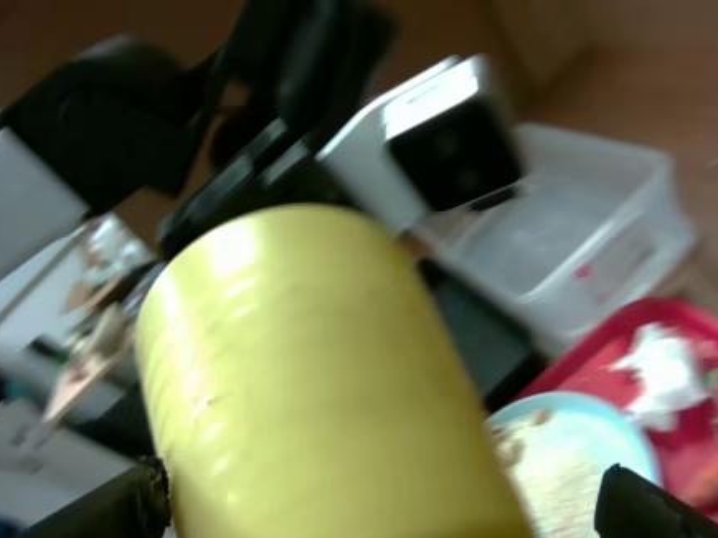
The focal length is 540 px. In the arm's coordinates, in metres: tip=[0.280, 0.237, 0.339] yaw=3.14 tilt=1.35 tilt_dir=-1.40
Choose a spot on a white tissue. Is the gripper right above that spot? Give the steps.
White tissue: at (662, 362)
Going straight down, the gripper lands at: (380, 492)
Error right in the picture: about 0.042 m
Error up in the picture: about 0.236 m
Picture right, in the arm's axes = (cos(yaw), sin(yaw)) = (cos(3.14), sin(3.14)) = (-1.000, 0.002)
Picture up, in the arm's axes = (-sin(yaw), cos(yaw)) = (-0.002, -1.000)
Move = error right * picture right + error up * picture up = 0.042 * (-1.000, 0.002) + 0.236 * (-0.002, -1.000) = (-0.042, -0.236) m
Target = tip + move = (0.280, 0.237) + (-0.042, -0.236) = (0.238, 0.001) m
Length of the move = sqrt((-0.042)^2 + (-0.236)^2) = 0.240 m
Lined up (within 0.02 m)? 0.240 >= 0.02, so no
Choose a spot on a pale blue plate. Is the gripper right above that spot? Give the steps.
Pale blue plate: at (590, 426)
Going straight down, the gripper lands at: (380, 492)
Error right in the picture: about -0.034 m (measured in the arm's xy plane; from this camera angle, the point appears right of the landing spot)
Error up in the picture: about 0.226 m
Picture right, in the arm's axes = (cos(yaw), sin(yaw)) = (cos(3.14), sin(3.14)) = (-1.000, 0.002)
Picture up, in the arm's axes = (-sin(yaw), cos(yaw)) = (-0.002, -1.000)
Move = error right * picture right + error up * picture up = -0.034 * (-1.000, 0.002) + 0.226 * (-0.002, -1.000) = (0.034, -0.226) m
Target = tip + move = (0.280, 0.237) + (0.034, -0.226) = (0.314, 0.011) m
Length of the move = sqrt(0.034^2 + (-0.226)^2) = 0.229 m
Lined up (within 0.02 m)? 0.229 >= 0.02, so no
